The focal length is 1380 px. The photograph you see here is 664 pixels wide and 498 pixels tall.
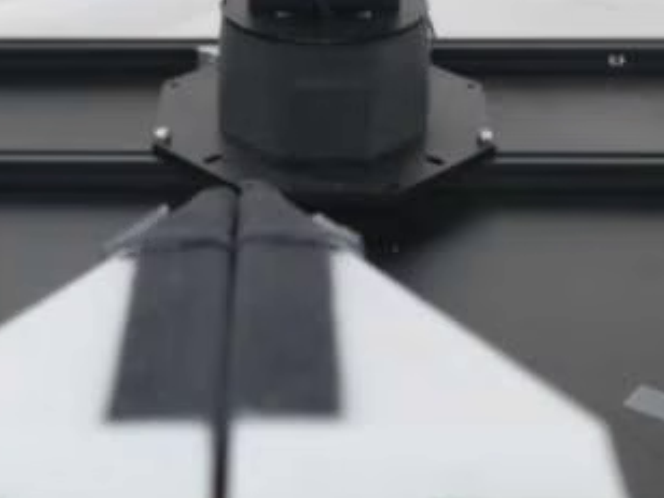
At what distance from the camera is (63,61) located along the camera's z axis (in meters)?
0.951

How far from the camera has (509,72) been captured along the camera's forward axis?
961mm

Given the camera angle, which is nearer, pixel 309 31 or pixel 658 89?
pixel 309 31

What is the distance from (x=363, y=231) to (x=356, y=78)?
90mm

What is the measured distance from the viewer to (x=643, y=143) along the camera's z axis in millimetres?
871

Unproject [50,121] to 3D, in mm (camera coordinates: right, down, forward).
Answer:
(-184, -83, 887)

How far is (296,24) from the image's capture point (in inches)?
28.72

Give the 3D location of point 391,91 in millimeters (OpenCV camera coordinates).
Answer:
(32, -85, 742)

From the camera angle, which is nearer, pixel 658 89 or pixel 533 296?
pixel 533 296

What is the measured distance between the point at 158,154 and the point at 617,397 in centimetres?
30.8

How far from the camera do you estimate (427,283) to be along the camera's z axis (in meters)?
0.724

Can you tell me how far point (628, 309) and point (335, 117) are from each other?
0.181 m

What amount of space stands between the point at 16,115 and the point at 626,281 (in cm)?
41.1

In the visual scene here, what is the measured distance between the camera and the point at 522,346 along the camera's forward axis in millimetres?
676

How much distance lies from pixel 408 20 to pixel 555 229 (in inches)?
5.74

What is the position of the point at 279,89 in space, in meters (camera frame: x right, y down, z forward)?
(-0.028, -0.086, 0.738)

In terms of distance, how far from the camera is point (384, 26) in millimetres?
726

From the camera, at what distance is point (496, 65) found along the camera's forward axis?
0.961 meters

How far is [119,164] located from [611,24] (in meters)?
0.398

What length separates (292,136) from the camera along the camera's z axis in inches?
29.51
